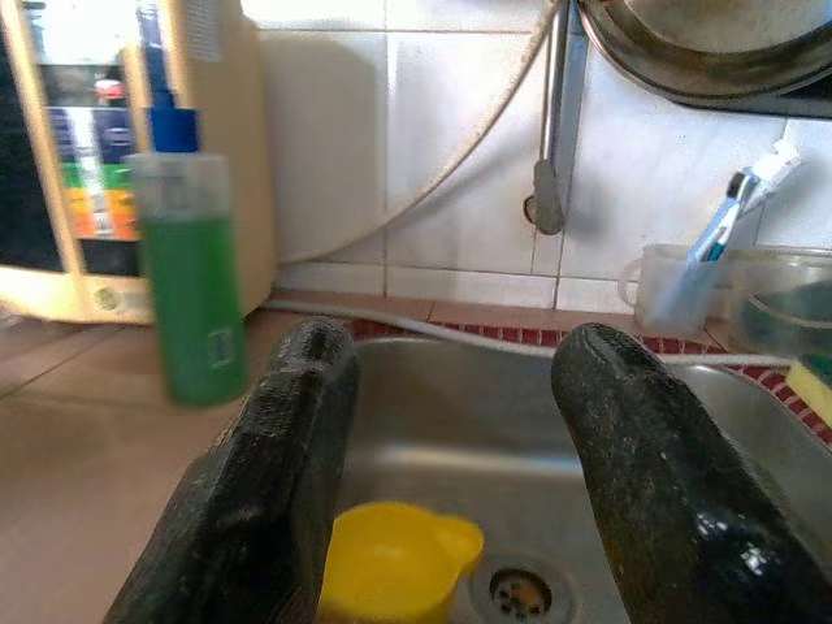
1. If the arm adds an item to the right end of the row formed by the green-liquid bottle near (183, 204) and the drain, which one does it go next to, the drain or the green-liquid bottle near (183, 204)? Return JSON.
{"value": "the drain"}
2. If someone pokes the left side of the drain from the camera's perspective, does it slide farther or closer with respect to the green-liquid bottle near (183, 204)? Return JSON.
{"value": "farther"}
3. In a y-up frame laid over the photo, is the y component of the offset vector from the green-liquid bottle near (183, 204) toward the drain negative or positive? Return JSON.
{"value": "negative"}
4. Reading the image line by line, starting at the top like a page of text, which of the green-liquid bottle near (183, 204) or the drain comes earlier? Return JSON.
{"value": "the green-liquid bottle"}
